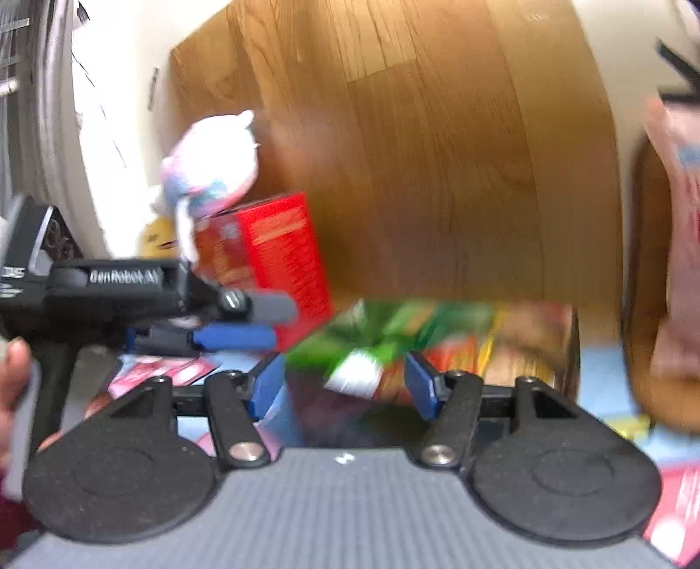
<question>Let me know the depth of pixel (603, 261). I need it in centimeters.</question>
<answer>24.7 centimeters</answer>
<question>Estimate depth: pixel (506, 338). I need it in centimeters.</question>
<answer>21.2 centimeters</answer>
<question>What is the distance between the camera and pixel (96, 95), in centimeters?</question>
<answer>50.3 centimeters</answer>
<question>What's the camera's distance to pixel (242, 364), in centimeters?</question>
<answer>41.1 centimeters</answer>
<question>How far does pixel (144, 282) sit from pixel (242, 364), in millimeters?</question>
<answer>335 millimeters</answer>
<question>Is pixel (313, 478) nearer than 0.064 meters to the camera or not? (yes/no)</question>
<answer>yes</answer>
